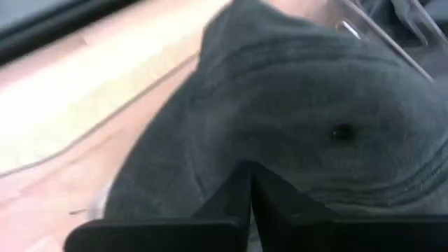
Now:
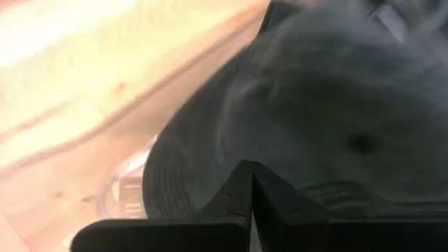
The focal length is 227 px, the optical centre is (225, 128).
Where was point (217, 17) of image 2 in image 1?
hidden
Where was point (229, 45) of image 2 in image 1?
hidden
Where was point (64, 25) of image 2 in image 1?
[108, 76]
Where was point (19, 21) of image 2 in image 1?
[75, 76]
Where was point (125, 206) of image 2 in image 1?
hidden
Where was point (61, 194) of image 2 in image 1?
hidden
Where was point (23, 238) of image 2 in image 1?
out of view
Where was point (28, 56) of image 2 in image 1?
[81, 104]
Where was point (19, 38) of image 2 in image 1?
[75, 90]
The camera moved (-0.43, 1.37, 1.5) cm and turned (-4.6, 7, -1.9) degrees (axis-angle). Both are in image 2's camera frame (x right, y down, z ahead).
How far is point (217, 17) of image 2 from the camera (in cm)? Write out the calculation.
In image 1: hidden, so can't triangulate
Estimated depth ≈ 22.7 cm
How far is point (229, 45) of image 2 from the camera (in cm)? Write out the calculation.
In image 1: hidden, so can't triangulate
Estimated depth ≈ 22.6 cm
